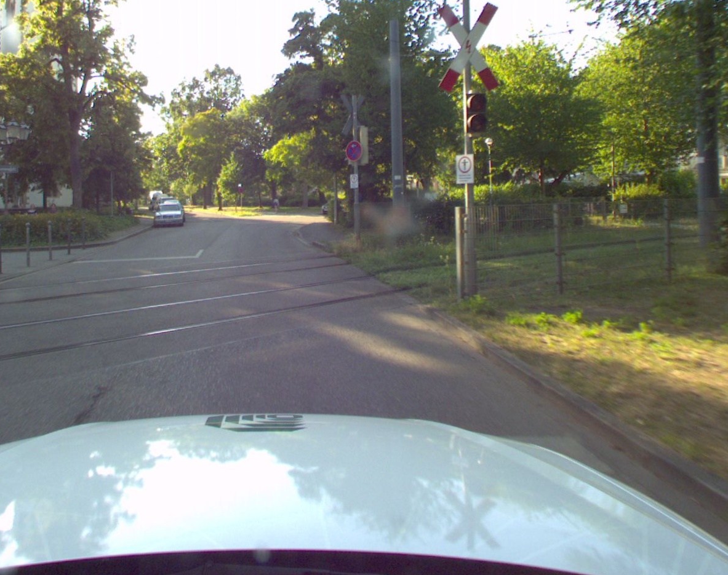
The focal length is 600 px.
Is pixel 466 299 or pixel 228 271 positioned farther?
pixel 228 271

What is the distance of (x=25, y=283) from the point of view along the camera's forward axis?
996cm

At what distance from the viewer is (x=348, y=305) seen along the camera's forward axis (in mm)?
8364

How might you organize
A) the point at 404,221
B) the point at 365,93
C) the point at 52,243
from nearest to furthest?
the point at 52,243 → the point at 365,93 → the point at 404,221

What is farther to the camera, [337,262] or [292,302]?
[337,262]

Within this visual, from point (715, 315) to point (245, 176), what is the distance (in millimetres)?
58851

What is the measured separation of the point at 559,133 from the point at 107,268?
21750 mm

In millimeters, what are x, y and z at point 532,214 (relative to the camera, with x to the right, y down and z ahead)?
(6125, -2880, 24431)

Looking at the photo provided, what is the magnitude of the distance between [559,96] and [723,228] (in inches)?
653

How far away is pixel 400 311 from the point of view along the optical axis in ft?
25.9

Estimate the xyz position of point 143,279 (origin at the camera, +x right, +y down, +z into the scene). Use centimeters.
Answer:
(-415, -11, 1070)

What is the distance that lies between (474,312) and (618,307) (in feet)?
6.21

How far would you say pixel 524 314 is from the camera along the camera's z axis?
24.3 ft

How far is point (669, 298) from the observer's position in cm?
856

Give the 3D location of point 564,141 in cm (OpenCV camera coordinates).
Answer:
(847, -644, 2777)

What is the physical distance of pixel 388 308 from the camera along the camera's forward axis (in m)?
8.22

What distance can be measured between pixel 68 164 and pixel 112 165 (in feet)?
13.1

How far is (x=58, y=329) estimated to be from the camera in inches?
259

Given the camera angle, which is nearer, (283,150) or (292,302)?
(292,302)

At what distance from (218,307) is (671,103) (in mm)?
10046

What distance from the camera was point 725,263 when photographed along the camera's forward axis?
1171 cm

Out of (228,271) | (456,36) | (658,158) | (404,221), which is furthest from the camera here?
(658,158)

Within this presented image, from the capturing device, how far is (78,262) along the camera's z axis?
45.7 feet
